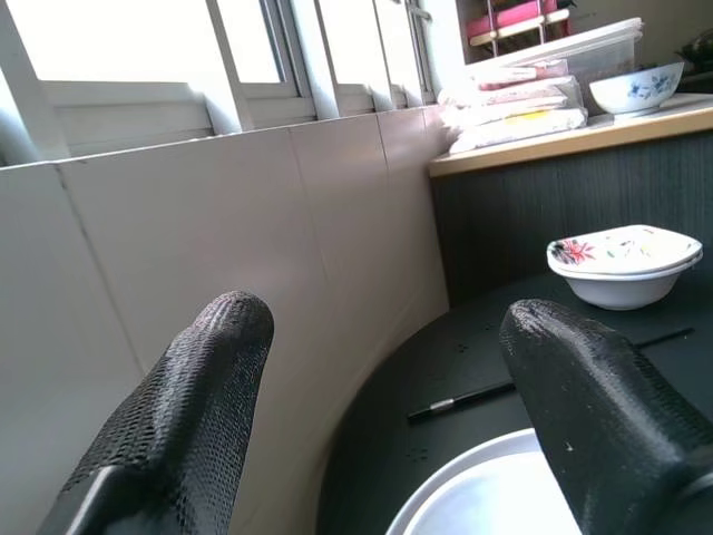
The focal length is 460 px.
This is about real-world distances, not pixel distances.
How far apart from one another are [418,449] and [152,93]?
0.352 meters

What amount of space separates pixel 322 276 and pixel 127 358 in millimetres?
200

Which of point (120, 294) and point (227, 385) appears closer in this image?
point (227, 385)

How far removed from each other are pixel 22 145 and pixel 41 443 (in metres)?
0.159

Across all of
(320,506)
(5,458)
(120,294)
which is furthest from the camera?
(320,506)

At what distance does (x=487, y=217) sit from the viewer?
718 mm

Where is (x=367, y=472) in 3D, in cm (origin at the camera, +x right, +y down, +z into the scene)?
(0.5, 15.2, 33.3)

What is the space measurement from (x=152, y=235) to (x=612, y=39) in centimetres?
86.7

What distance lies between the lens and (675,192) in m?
0.591

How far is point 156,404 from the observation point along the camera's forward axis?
0.063 metres

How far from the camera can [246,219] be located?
0.319m

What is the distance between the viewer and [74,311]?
0.674 feet

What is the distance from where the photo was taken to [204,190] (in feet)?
0.933

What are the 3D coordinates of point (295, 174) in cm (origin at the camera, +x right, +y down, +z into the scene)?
(-5.4, -7.8, 37.9)

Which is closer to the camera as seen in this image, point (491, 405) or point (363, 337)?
point (491, 405)

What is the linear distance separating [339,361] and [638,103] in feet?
1.863

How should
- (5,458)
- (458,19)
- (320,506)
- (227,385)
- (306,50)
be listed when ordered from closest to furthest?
(227,385), (5,458), (320,506), (306,50), (458,19)

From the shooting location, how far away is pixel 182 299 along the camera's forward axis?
0.858 feet

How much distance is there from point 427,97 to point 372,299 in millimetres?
682

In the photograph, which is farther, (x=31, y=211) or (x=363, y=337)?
(x=363, y=337)

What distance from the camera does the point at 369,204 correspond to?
0.510 metres

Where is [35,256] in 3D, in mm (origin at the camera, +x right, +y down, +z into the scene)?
(-141, -4, 193)

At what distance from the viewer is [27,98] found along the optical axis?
24.4 cm
